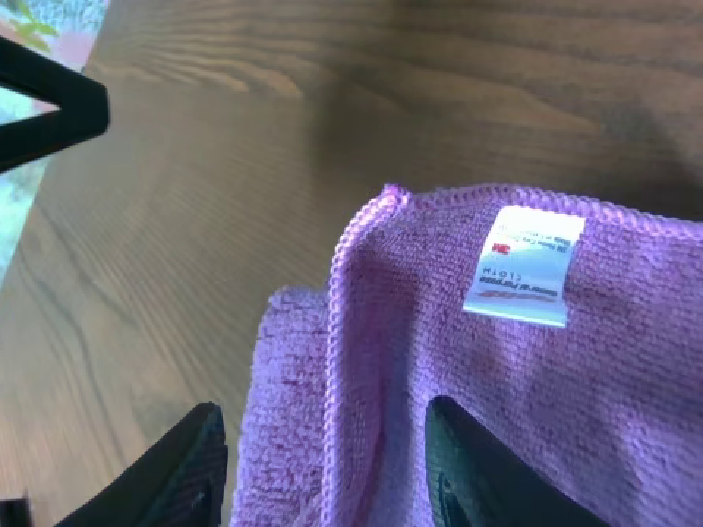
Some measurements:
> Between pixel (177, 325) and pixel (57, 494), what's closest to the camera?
Pixel (177, 325)
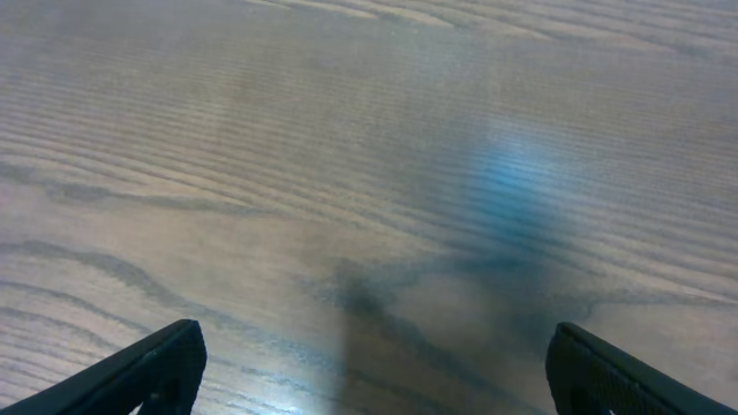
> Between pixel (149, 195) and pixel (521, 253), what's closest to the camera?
Pixel (521, 253)
